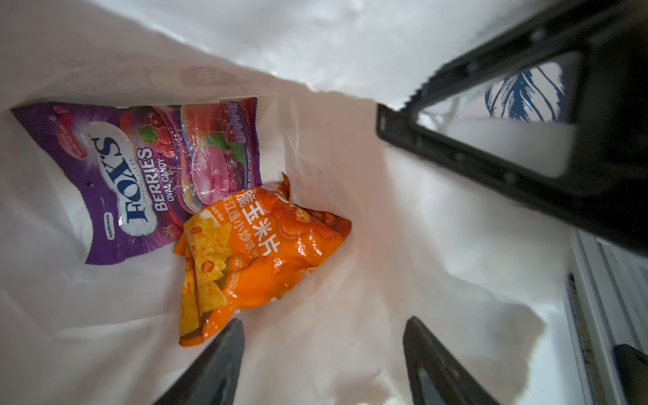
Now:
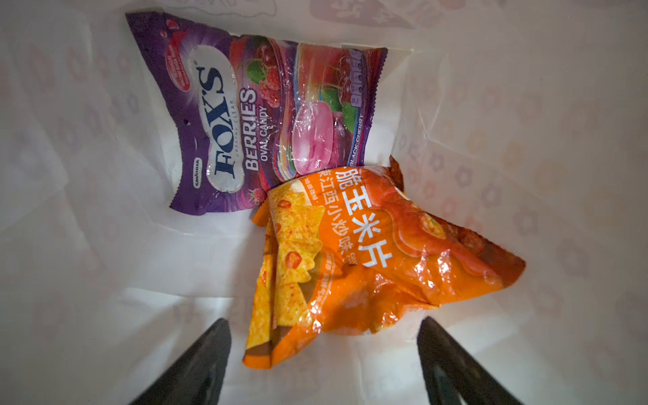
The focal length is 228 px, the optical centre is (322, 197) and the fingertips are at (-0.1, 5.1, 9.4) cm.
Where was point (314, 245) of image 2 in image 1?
[224, 253]
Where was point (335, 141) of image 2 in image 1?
[230, 172]
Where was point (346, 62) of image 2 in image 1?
[225, 112]
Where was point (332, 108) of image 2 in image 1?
[221, 148]
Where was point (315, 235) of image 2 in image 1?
[225, 245]
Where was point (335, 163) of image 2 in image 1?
[234, 188]
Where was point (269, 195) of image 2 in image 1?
[184, 227]
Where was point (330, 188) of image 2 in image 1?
[233, 208]
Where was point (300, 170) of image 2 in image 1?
[206, 201]
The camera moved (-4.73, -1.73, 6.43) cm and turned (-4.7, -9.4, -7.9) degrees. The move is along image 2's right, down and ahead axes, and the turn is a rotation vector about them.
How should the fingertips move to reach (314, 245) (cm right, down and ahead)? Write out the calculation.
Match in image 1: (224, 253)
Lens distortion: small
Corrected for the turn = (224, 253) rotated by (4.7, 9.4, 7.9) degrees = (262, 221)
Shift in x = 262 - 314 = -52 px
Pixels from centre = 262 - 322 = -60 px
Depth = (focal length × move right - pixels from centre × move ahead) / shift = (228 × (-4.73) - (-60) × 6.43) / (-52) = (-1078.44 - (-385.8)) / (-52) = -692.64 / (-52) = 13.3 cm
Right of the camera ≈ -0.5 cm
Down from the camera ≈ 2.6 cm
Offset = (right, down, depth) - fingertips = (-0.5, 2.6, 13.3) - (-0.1, 5.1, 9.4) = (-0.4, -2.5, 3.9) cm
Is that point where the fingertips would close? no
